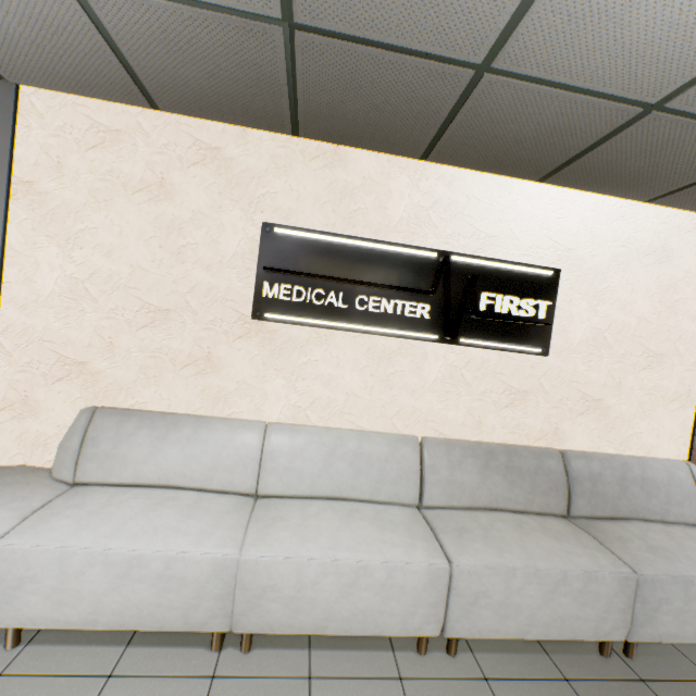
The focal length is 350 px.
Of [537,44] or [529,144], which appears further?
[529,144]

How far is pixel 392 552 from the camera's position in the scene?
204 cm

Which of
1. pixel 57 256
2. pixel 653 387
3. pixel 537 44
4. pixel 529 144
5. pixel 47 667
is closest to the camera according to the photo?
pixel 537 44

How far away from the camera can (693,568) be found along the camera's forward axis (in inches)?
89.5

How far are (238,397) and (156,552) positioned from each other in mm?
1141

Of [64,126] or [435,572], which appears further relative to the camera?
[64,126]

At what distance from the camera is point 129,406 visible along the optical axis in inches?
104

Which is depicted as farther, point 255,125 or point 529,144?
point 255,125

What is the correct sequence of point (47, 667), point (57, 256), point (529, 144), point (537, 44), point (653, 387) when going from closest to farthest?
point (537, 44) < point (47, 667) < point (529, 144) < point (57, 256) < point (653, 387)

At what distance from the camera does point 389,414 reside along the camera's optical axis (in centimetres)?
287

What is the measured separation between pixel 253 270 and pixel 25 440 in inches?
82.7

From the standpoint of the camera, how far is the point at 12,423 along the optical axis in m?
2.55

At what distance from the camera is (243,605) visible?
1.89m

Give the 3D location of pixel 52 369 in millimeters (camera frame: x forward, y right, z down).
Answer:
(2566, -2177, 156)

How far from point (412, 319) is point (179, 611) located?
92.9 inches

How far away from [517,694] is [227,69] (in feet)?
12.7

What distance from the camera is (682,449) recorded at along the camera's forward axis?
3199mm

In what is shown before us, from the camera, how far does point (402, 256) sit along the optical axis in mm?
2766

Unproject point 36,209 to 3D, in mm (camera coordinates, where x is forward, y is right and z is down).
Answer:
(2504, -2242, -998)

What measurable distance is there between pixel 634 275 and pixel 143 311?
4102 mm

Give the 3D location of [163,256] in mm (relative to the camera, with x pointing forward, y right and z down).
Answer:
(2615, -1385, -691)

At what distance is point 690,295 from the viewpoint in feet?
10.3

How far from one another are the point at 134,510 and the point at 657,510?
154 inches
